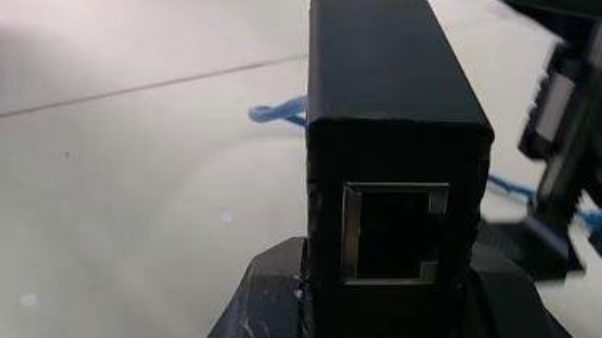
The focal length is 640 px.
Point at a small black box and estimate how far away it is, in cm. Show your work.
Position in the image: (397, 124)
Endpoints: (310, 230), (476, 231)
Apparent span = sqrt((476 - 310)^2 + (231 - 230)^2) = 166 px
Physical span ≈ 2.0 cm
Distance = focal length * physical span / apparent span = 640 * 2.0 / 166 = 7.7 cm
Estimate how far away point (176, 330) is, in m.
0.203
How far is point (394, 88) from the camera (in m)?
0.079
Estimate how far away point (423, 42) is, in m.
0.093
